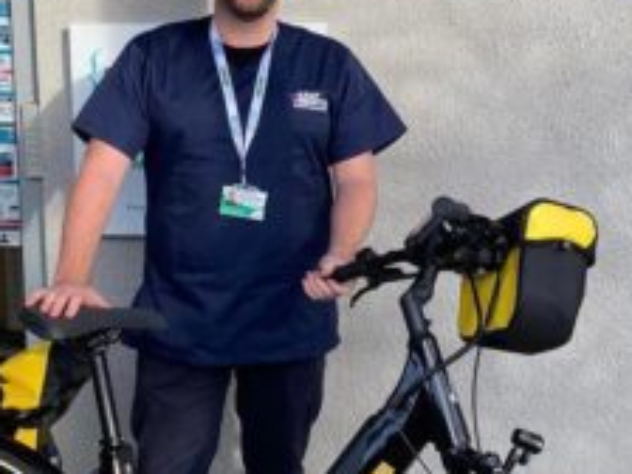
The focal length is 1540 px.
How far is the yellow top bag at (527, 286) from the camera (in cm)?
268.2
